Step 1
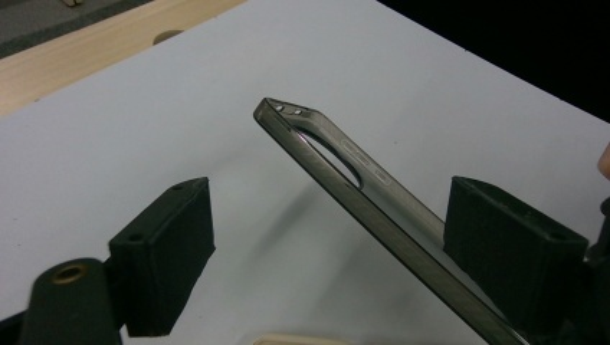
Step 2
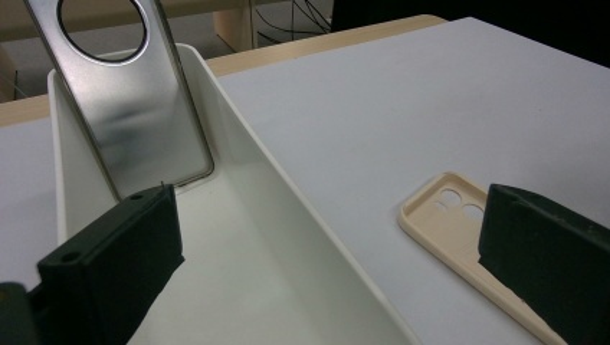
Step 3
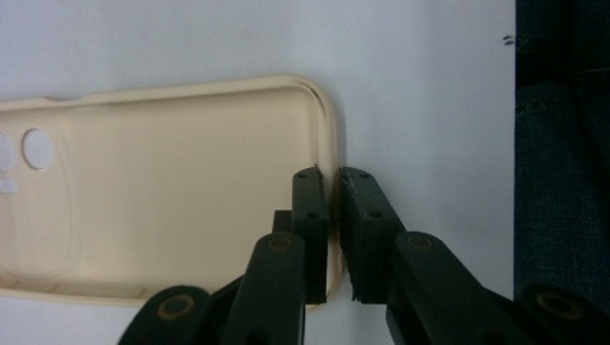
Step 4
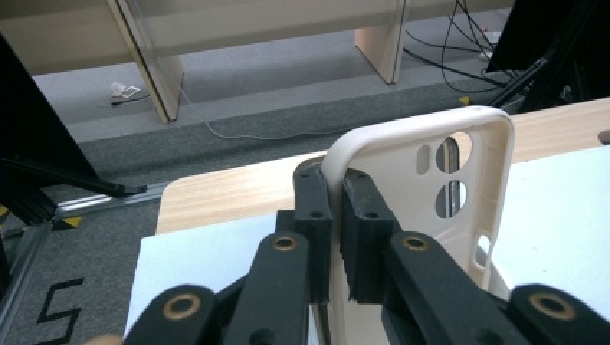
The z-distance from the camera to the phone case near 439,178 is 14 cm.
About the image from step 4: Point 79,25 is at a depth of 124 cm.
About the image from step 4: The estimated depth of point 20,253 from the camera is 106 cm.
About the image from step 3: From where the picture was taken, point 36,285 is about 14 cm away.
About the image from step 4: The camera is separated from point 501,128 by 14 cm.
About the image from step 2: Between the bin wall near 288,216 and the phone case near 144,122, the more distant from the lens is the phone case.
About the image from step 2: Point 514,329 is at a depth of 19 cm.
